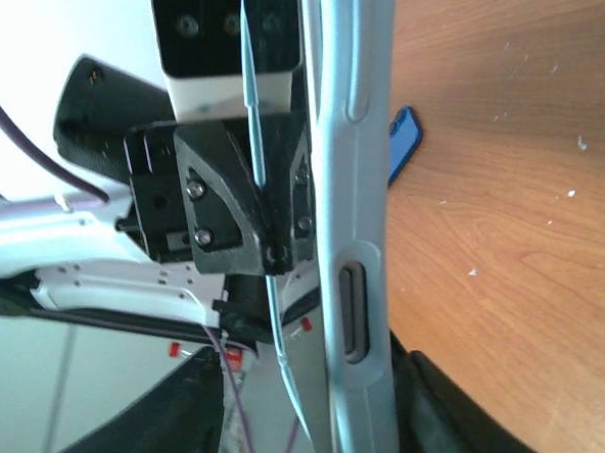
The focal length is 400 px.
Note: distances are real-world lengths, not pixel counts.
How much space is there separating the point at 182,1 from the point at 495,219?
0.833ft

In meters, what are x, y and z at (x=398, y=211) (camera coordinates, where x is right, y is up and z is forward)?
(0.105, 0.016, 0.439)

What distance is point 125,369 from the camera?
37.13 inches

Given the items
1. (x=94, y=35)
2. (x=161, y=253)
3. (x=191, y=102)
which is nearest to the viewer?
(x=191, y=102)

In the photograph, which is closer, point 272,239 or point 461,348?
point 272,239

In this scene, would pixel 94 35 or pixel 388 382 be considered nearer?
pixel 388 382

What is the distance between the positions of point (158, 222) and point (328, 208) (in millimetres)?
144

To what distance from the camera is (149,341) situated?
923mm

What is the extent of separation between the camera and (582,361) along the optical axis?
0.211 metres

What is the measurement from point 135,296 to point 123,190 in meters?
0.159

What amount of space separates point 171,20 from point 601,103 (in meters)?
0.245

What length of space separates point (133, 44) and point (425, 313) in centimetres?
61.2

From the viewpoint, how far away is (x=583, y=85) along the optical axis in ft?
0.824

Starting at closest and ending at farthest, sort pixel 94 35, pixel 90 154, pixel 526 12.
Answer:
pixel 90 154 → pixel 526 12 → pixel 94 35

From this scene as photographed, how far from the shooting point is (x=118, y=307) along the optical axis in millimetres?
451

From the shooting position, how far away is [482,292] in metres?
0.291

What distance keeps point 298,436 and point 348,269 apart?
21.75 inches

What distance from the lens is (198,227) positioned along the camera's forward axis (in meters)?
0.169

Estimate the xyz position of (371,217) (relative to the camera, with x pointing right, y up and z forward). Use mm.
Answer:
(11, 1, 62)

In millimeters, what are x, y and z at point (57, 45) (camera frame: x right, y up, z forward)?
(-387, 287, 630)

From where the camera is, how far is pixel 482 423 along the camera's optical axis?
59 mm

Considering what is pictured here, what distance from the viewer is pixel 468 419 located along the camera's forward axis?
6.0cm
